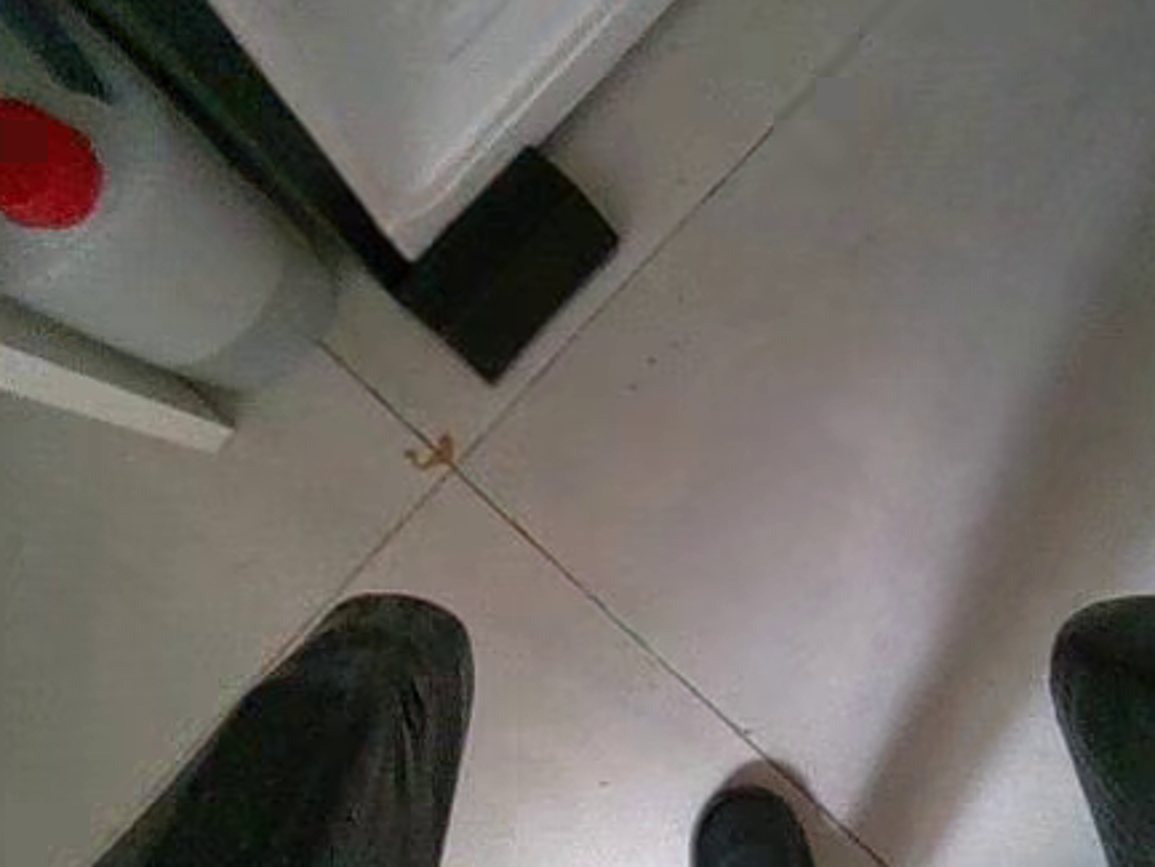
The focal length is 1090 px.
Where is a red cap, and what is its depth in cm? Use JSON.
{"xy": [28, 158], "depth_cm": 35.7}
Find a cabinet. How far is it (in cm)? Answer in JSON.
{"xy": [502, 257], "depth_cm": 56.9}
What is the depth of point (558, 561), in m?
0.62
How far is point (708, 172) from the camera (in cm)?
61.5
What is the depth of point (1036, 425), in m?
0.62
